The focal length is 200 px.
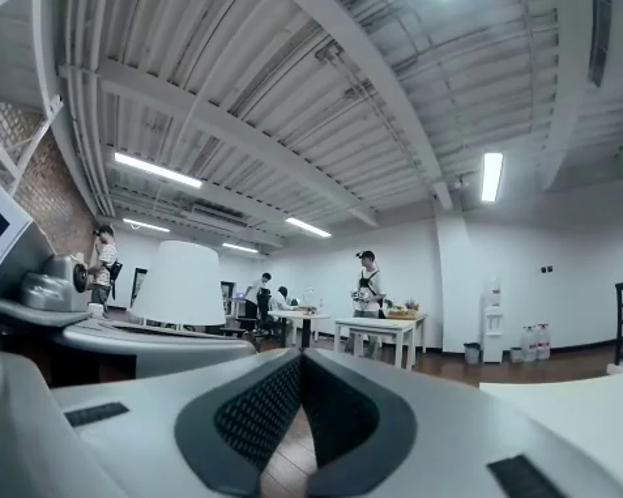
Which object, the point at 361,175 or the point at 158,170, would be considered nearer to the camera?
the point at 158,170

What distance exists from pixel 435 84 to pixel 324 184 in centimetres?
197.1

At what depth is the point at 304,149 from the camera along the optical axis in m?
2.52

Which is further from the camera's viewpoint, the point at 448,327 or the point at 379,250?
the point at 379,250

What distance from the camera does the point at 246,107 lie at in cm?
183.4

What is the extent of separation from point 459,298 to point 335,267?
2743 millimetres

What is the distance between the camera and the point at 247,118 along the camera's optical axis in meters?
1.98

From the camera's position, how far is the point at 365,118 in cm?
195.8

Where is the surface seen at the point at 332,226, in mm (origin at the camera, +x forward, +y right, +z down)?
(5050, 542, -574)

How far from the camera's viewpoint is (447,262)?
307.0cm

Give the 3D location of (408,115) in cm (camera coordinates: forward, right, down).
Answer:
(153.2, 91.0, -123.4)

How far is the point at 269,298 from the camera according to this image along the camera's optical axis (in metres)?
3.83

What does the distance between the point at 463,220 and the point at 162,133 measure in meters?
4.88

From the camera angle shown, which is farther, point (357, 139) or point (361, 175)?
point (361, 175)

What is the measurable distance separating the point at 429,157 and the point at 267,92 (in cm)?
195.1

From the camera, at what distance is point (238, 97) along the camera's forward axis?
169.3 centimetres

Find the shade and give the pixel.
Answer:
(184, 282)

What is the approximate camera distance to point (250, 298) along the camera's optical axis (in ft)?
12.98
